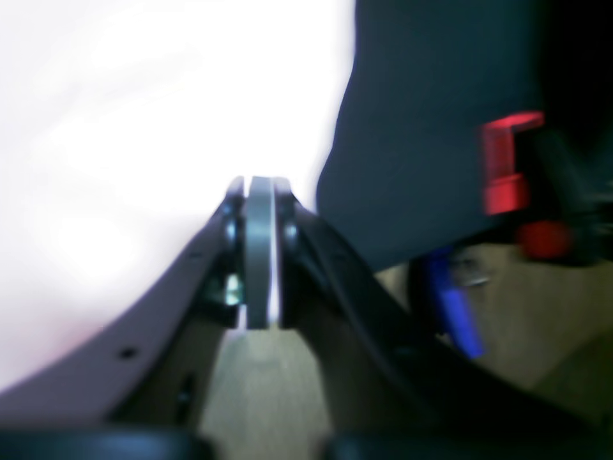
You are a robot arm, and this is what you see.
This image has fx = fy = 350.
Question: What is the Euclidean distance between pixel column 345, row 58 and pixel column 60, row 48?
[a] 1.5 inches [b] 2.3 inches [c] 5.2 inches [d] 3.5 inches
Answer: c

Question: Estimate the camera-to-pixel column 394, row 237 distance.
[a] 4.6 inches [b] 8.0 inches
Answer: b

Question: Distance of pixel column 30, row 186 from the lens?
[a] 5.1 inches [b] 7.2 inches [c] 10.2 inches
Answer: a

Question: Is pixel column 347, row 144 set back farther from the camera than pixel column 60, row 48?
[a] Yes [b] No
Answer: a

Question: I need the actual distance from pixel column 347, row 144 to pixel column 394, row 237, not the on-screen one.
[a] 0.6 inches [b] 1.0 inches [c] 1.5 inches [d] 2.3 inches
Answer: d

